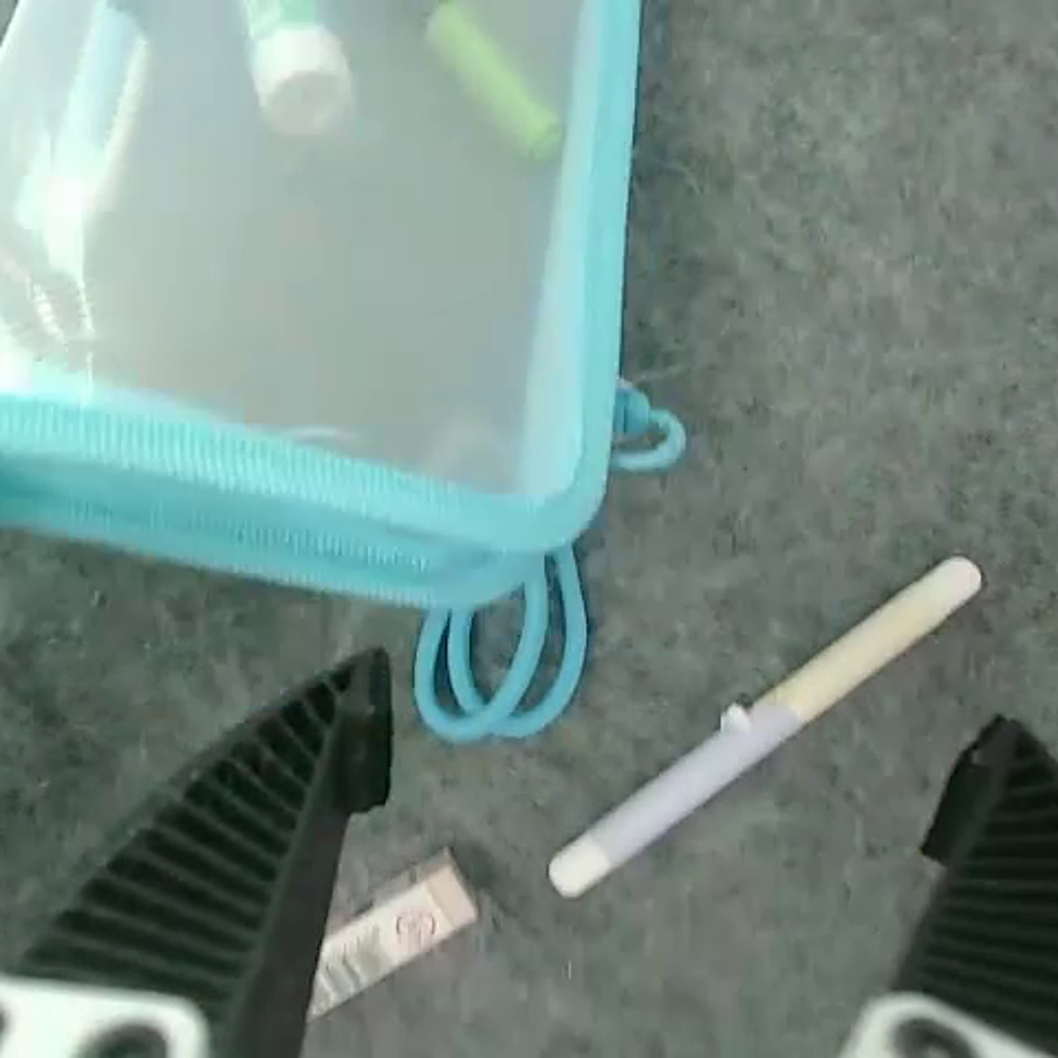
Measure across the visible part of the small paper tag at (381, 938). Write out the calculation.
Actual size ≈ 1.8 cm
Endpoints: (365, 910), (399, 967)
Apparent size = sqrt((399 - 365)^2 + (967 - 910)^2) = 66 px
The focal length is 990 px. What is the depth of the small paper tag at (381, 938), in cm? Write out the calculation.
Depth = focal length * actual size / apparent size = 990 * 1.8 / 66 = 27.0 cm
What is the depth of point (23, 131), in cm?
19.9
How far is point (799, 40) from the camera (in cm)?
26.9
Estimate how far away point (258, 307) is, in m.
0.197
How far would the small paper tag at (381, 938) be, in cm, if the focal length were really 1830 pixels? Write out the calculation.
Depth = focal length * actual size / apparent size = 1830 * 1.8 / 66 = 49.9 cm
